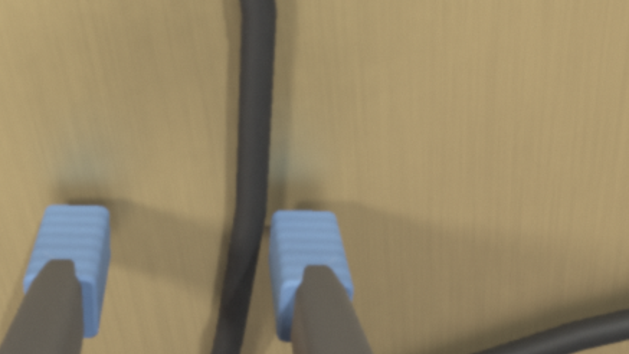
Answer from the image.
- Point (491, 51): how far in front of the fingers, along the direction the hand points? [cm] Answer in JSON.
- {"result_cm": 0.5}
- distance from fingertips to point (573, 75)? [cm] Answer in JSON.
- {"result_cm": 6.3}
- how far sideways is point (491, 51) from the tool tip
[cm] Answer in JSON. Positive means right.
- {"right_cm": 4.4}
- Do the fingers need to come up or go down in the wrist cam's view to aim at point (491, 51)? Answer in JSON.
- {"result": "up"}
